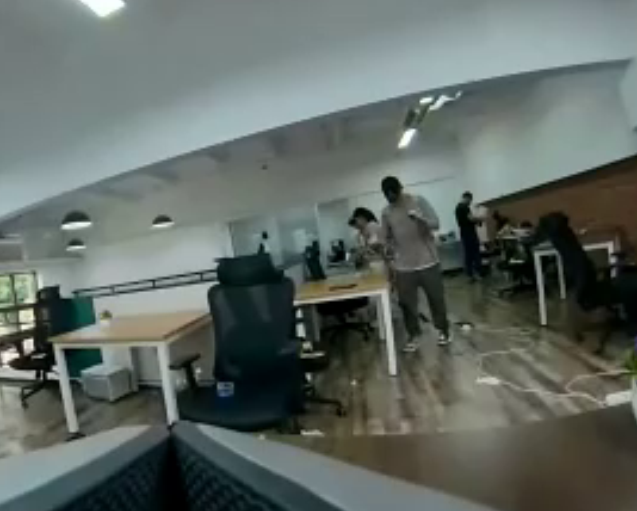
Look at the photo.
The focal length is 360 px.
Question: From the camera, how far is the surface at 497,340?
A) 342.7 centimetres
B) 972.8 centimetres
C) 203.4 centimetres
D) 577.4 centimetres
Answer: A

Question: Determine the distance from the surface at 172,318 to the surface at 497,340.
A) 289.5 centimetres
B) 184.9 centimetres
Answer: A

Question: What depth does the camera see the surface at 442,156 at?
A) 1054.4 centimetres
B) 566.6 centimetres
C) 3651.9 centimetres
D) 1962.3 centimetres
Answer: B

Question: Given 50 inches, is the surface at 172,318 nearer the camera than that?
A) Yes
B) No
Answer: B

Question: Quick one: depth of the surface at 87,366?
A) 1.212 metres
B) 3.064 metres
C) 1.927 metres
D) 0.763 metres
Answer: B

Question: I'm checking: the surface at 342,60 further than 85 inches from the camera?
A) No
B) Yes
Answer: B

